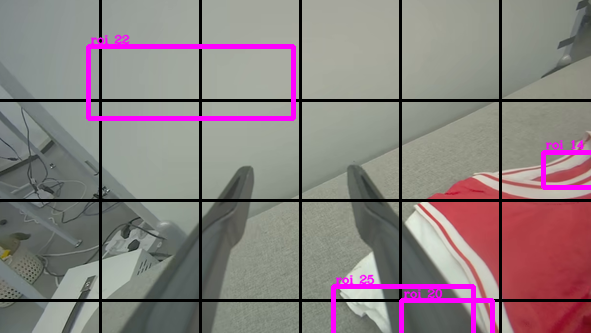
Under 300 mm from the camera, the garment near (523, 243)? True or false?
true
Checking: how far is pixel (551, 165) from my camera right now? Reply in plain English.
Roughly 255 mm from the viewpoint.
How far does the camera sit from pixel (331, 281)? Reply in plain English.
Somewhere near 235 mm.
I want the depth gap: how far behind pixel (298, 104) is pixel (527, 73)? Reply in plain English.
Roughly 128 mm.
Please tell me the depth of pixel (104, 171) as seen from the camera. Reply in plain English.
Close to 445 mm.
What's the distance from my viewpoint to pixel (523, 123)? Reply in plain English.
The camera is 323 mm from pixel (523, 123).
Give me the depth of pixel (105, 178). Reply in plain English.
About 454 mm from the camera.
